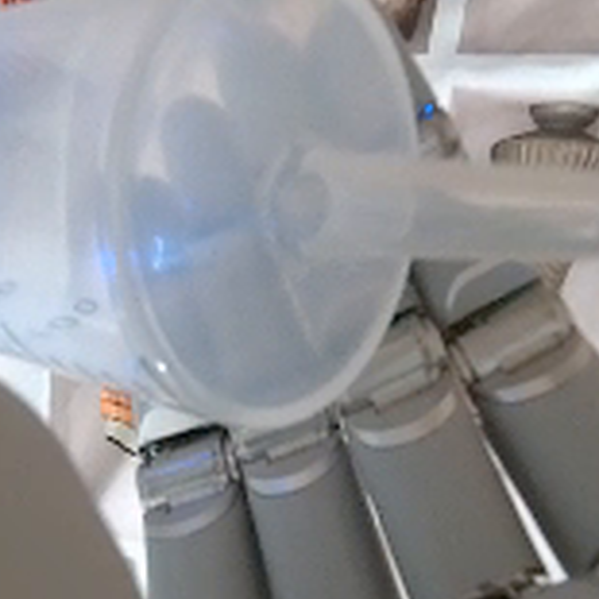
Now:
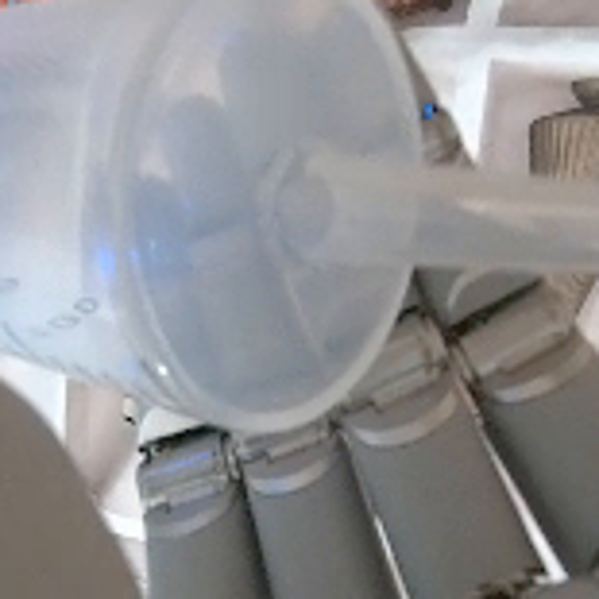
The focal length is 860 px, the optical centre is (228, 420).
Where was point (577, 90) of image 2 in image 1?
[535, 114]
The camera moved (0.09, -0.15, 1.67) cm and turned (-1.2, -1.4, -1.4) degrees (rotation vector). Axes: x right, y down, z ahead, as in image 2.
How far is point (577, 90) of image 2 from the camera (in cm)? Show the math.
Match in image 1: (535, 114)
Lens distortion: small, but non-square pixels can throw off triangulation
Estimated depth ≈ 48.4 cm
